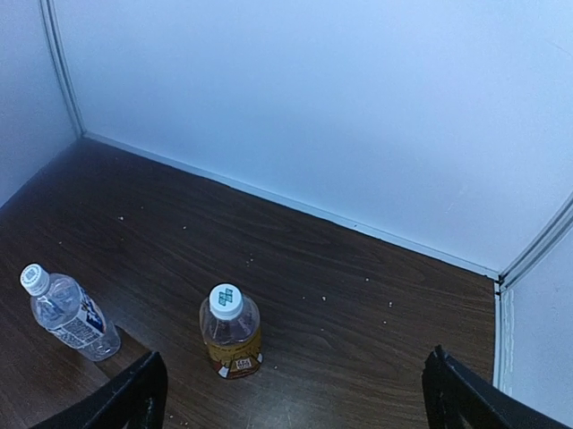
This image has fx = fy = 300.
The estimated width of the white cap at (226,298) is 1.1 in.
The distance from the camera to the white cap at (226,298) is 10.2 in.
